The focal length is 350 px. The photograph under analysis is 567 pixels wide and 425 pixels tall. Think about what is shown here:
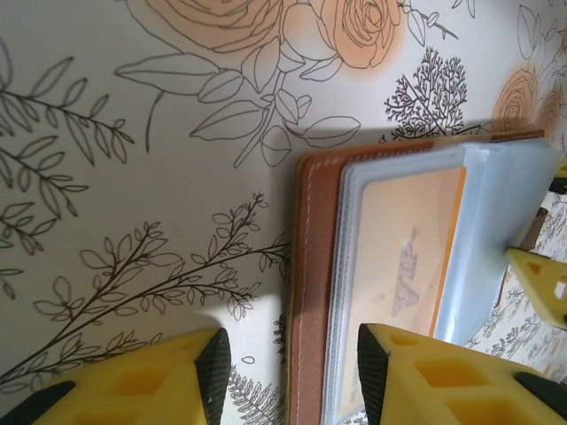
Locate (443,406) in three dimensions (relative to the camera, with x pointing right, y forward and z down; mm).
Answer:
(25, 54, 31)

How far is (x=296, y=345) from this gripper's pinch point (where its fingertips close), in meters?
0.013

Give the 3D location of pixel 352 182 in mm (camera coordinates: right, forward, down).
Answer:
(17, 91, -8)

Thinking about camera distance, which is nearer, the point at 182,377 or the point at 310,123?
the point at 182,377

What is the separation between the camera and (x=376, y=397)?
0.078m

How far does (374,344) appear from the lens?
0.078 m

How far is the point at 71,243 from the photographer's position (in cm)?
6.4

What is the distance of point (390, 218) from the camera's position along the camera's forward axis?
0.105 metres

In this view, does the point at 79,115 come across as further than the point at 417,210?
No

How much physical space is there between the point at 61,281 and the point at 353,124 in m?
0.080

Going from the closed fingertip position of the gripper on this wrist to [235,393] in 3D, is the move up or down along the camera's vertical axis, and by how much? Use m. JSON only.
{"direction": "down", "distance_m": 0.020}

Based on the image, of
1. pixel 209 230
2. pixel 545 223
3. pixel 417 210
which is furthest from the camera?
pixel 545 223

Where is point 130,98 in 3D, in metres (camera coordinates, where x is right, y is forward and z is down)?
(-0.029, 0.063, -0.021)

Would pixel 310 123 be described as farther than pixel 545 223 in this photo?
No

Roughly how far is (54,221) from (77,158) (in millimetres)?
12

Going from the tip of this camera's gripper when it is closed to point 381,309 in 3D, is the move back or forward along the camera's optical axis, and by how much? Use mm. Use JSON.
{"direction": "forward", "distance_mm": 24}

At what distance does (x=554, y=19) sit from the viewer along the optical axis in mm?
150

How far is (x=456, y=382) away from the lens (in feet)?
0.225

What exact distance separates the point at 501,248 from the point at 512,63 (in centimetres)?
8.3

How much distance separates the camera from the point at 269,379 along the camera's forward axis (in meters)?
0.110

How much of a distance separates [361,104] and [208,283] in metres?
0.064

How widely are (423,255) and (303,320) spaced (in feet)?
0.170

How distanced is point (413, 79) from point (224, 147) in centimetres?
6.7

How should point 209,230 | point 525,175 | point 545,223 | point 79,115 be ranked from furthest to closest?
point 545,223 → point 525,175 → point 209,230 → point 79,115

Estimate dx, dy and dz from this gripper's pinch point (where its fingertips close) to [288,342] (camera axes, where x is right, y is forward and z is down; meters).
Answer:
(-0.001, 0.015, 0.006)

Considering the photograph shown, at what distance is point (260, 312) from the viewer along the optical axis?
9.9 cm

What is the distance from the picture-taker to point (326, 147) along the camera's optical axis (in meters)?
0.095
